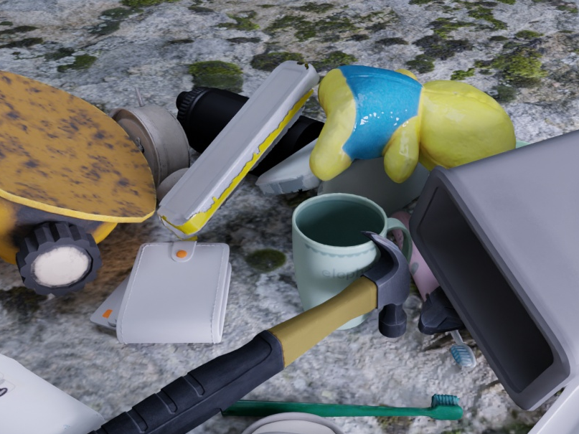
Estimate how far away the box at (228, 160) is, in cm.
66.4
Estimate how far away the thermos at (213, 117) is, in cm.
80.2
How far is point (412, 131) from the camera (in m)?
0.604
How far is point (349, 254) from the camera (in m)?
0.551
